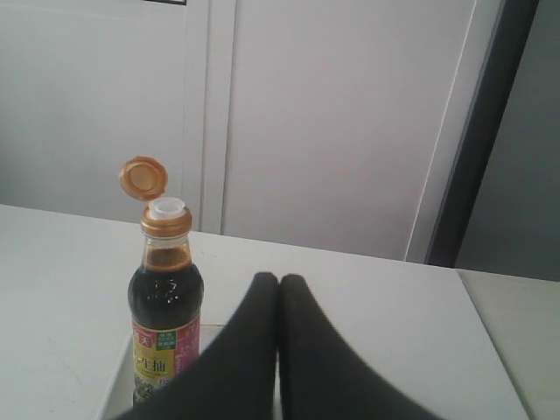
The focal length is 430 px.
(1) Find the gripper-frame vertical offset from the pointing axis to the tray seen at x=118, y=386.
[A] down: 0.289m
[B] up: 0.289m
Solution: [A]
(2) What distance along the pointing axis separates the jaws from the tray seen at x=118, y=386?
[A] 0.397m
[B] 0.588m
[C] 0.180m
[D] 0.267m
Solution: [D]
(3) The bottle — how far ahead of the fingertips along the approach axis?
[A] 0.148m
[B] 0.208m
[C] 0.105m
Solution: [B]
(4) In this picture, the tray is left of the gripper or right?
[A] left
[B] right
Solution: [A]
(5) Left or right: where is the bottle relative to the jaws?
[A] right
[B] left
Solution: [B]
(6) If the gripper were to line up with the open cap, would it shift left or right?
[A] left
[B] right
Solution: [A]
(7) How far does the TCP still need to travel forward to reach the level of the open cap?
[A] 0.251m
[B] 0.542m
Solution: [A]
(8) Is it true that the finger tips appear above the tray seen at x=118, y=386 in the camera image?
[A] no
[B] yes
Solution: [B]
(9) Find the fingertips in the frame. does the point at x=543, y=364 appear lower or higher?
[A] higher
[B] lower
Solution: [B]
